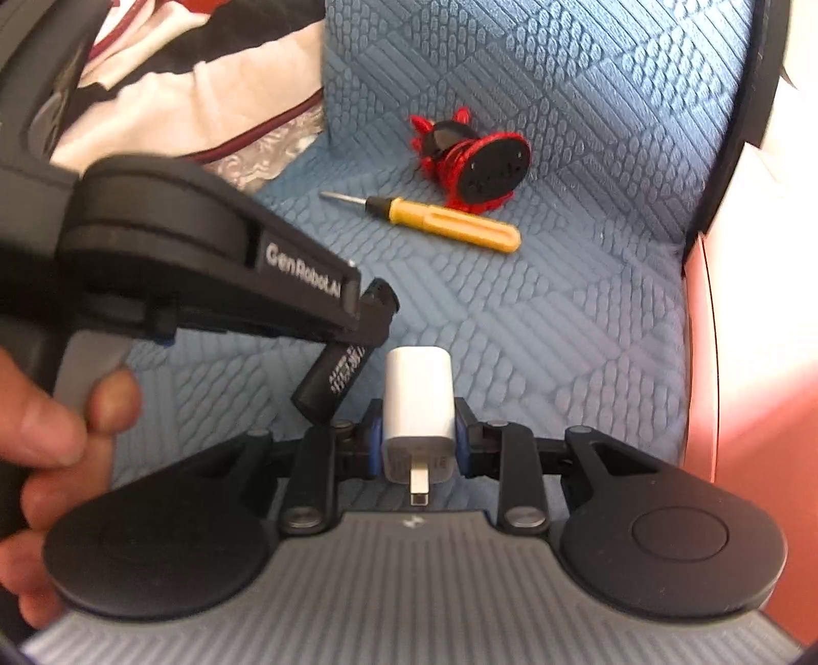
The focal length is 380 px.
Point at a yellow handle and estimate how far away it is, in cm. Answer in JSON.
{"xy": [501, 236], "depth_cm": 25.4}
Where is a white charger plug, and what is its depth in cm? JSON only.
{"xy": [418, 396], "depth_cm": 12.0}
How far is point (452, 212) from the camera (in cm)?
26.3
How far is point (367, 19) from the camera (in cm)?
26.3
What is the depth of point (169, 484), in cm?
5.7
